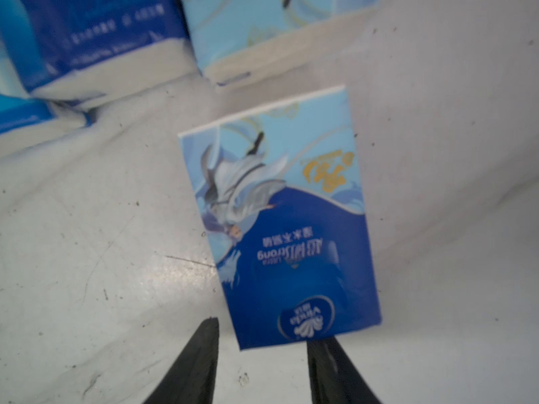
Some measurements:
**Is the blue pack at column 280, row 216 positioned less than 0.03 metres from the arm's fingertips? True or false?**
False

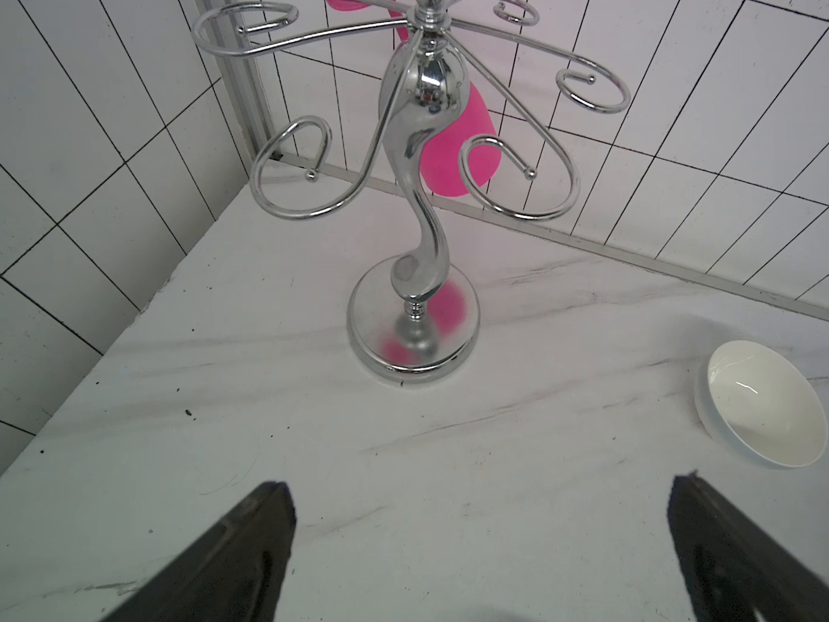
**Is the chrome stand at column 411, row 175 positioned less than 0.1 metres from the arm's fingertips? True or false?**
False

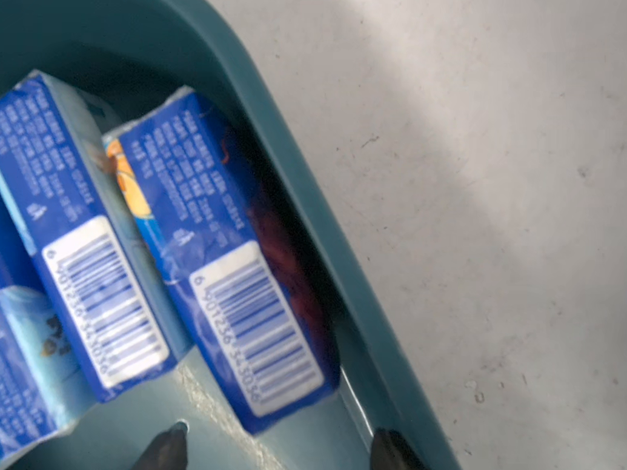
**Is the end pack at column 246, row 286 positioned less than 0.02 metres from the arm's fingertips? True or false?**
False

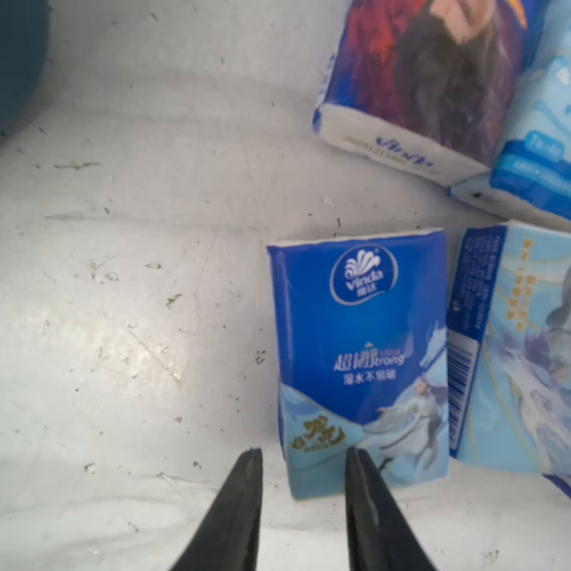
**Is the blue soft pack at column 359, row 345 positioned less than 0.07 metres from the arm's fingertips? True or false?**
True

